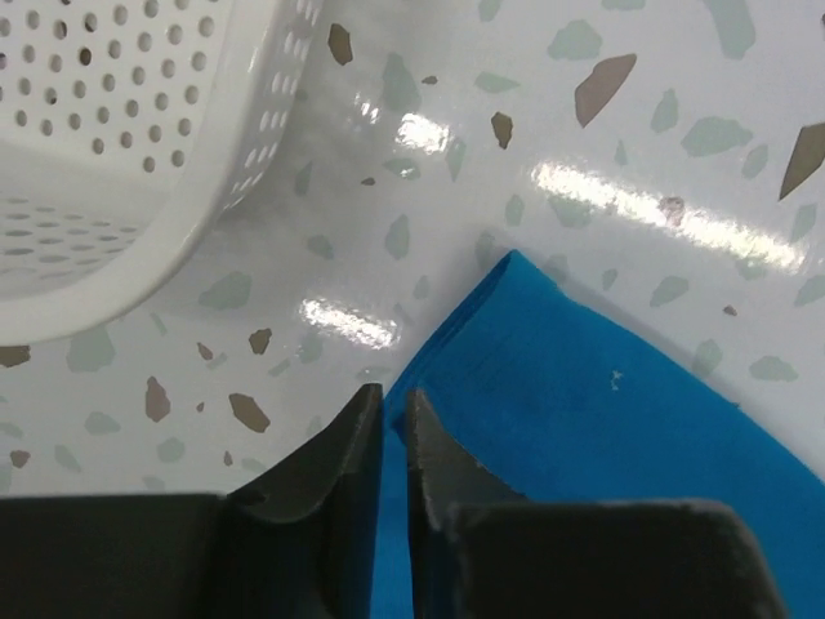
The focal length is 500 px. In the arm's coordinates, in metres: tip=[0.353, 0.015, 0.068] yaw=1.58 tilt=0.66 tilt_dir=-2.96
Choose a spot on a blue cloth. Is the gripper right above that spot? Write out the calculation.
Blue cloth: at (565, 402)
Spot straight below the gripper: (416, 348)
Gap right in the image ≈ 0.058 m
Gap up in the image ≈ -0.017 m
Image right, in the arm's axes = (cos(yaw), sin(yaw)) = (cos(1.58), sin(1.58)) = (-0.009, 1.000)
Image up, in the arm's axes = (-sin(yaw), cos(yaw)) = (-1.000, -0.009)
Move = gap right · image right + gap up · image up = 0.058 · (-0.009, 1.000) + (-0.017) · (-1.000, -0.009) = (0.016, 0.058) m
New position = tip + move = (0.353, 0.015) + (0.016, 0.058) = (0.369, 0.073) m
Distance to move = √(0.016² + 0.058²) = 0.060 m
Lined up (within 0.02 m)? 0.060 ≥ 0.02, so no
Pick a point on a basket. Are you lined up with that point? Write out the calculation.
Basket: at (145, 110)
Spot straight below the gripper: (416, 348)
Gap right in the image ≈ -0.102 m
Gap up in the image ≈ 0.090 m
Image right, in the arm's axes = (cos(yaw), sin(yaw)) = (cos(1.58), sin(1.58)) = (-0.009, 1.000)
Image up, in the arm's axes = (-sin(yaw), cos(yaw)) = (-1.000, -0.009)
Move = gap right · image right + gap up · image up = -0.102 · (-0.009, 1.000) + 0.090 · (-1.000, -0.009) = (-0.089, -0.103) m
New position = tip + move = (0.353, 0.015) + (-0.089, -0.103) = (0.264, -0.088) m
Distance to move = √((-0.089)² + (-0.103)²) = 0.136 m
Lined up (within 0.02 m)? 0.136 ≥ 0.02, so no
